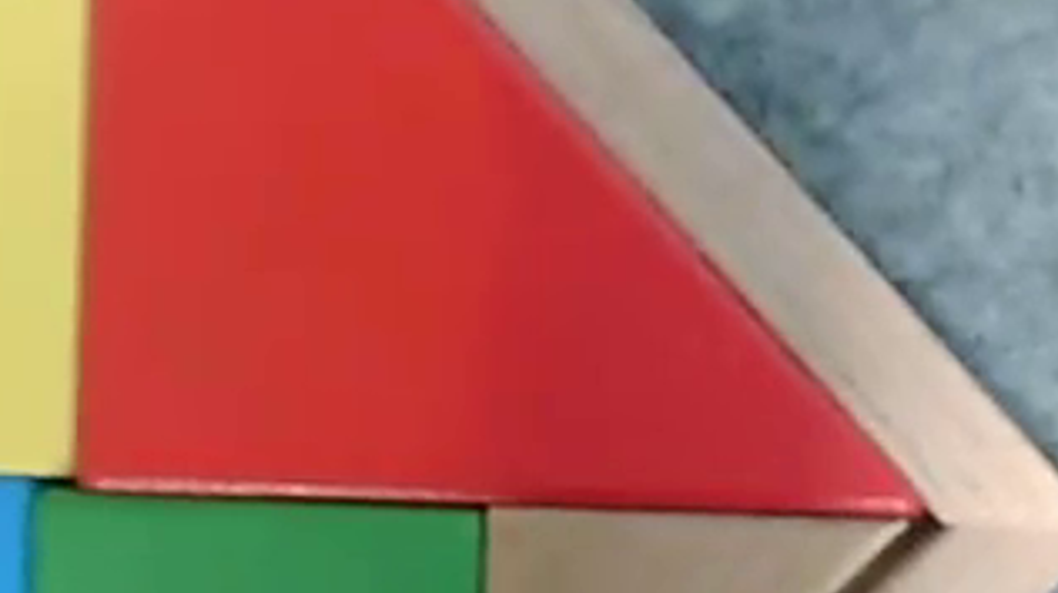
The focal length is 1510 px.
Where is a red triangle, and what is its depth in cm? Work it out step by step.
Location: (376, 273)
Endpoints: (80, 467), (523, 63)
Span in pixels = sqrt((523 - 80)^2 + (467 - 63)^2) = 600 px
Actual span: about 4.7 cm
Distance from the camera = focal length * actual span / span in pixels = 1510 * 4.7 / 600 = 11.8 cm
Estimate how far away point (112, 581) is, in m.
0.12
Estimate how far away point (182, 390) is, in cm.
11.9
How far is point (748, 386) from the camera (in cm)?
12.3
